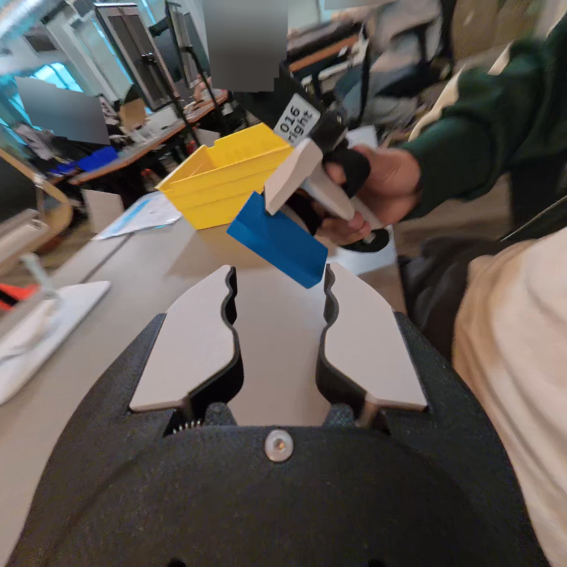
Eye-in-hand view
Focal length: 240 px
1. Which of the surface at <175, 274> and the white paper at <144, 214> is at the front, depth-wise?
surface at <175, 274>
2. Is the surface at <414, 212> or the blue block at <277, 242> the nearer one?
blue block at <277, 242>
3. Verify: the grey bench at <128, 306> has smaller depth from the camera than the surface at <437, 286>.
No.
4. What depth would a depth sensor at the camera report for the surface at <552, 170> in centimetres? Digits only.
28.3
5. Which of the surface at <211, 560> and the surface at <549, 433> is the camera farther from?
surface at <549, 433>
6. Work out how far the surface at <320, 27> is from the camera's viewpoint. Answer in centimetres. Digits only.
128.9
